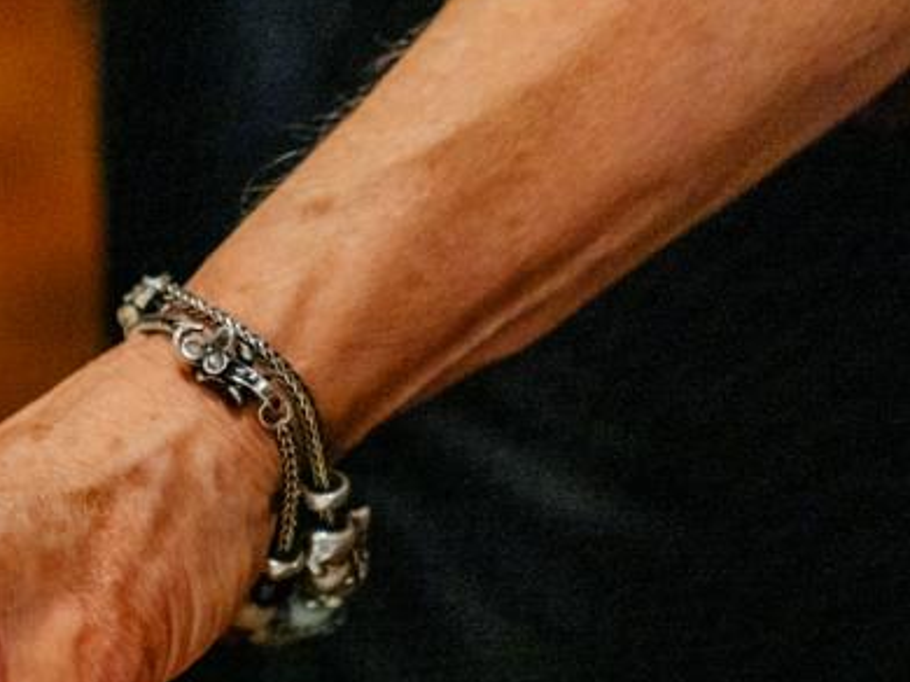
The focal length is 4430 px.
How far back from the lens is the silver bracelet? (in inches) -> The depth is 30.2 in.
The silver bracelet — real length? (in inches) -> Somewhere around 2.7 in.
